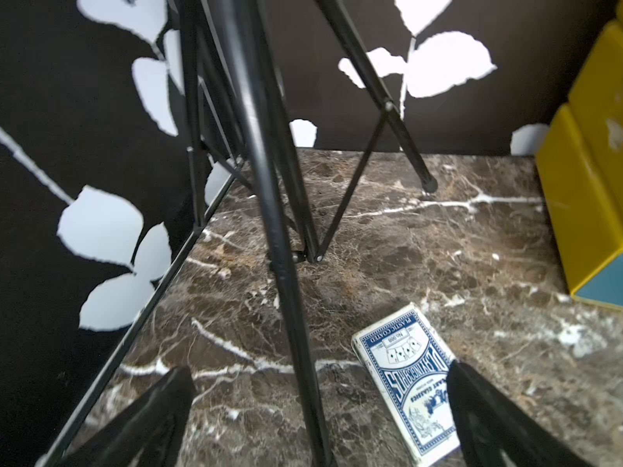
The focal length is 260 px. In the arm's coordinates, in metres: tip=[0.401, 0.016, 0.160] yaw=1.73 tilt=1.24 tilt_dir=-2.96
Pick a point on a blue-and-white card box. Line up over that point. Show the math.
Blue-and-white card box: at (405, 376)
Where the gripper would land: (328, 425)
Error right in the picture ≈ 0.059 m
Error up in the picture ≈ 0.032 m
Picture right, in the arm's axes = (cos(yaw), sin(yaw)) = (cos(1.73), sin(1.73)) = (-0.159, 0.987)
Picture up, in the arm's axes = (-sin(yaw), cos(yaw)) = (-0.987, -0.159)
Move = error right × picture right + error up × picture up = 0.059 × (-0.159, 0.987) + 0.032 × (-0.987, -0.159) = (-0.041, 0.053) m
Target = tip + move = (0.401, 0.016) + (-0.041, 0.053) = (0.360, 0.069) m
Distance to move = √((-0.041)² + 0.053²) = 0.067 m
Lined up to begin with (within 0.02 m)? 0.067 ≥ 0.02, so no
